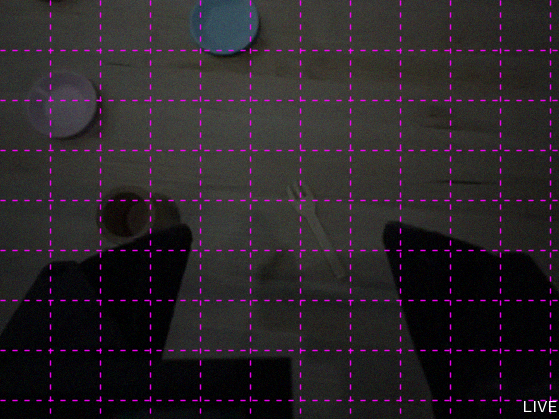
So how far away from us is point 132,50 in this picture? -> 489 millimetres.
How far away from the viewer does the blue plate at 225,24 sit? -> 485 millimetres.
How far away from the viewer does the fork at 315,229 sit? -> 449 millimetres.
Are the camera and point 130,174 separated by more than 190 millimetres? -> Yes.
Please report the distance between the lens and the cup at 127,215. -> 435 millimetres.
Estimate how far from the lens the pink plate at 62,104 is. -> 479 millimetres.
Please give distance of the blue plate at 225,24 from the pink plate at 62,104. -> 205 millimetres.
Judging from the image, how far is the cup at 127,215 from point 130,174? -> 58 millimetres.
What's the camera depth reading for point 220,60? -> 483 millimetres.
